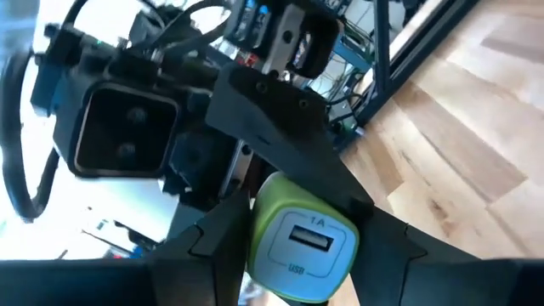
**i wonder if the green-and-white USB charger at x=303, y=246 is wider than 7 cm
Reply YES or NO.**
NO

